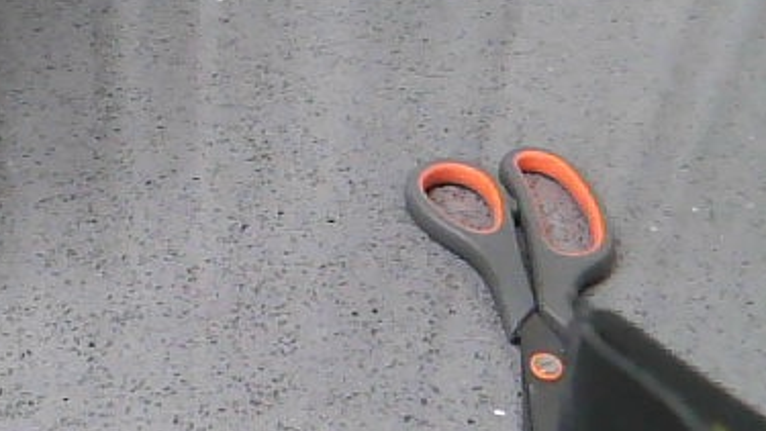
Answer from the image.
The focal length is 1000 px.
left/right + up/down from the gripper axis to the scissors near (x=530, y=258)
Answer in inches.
4.1in right; 4.4in down
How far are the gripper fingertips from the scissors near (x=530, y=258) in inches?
10.9in
